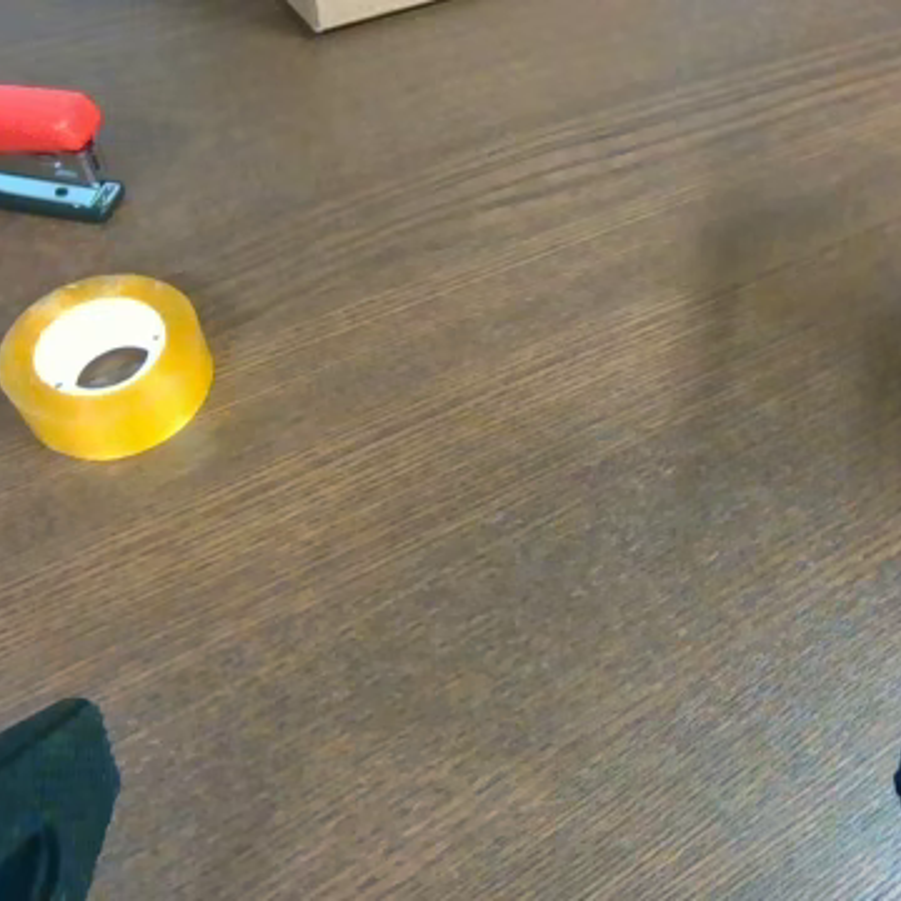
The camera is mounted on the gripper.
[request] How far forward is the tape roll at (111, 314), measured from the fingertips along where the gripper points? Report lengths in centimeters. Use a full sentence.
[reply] Counting only the direction the gripper points, the tape roll at (111, 314) is ahead of the jaw tips by 16.3 centimeters.
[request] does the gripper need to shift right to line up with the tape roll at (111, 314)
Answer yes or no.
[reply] No.
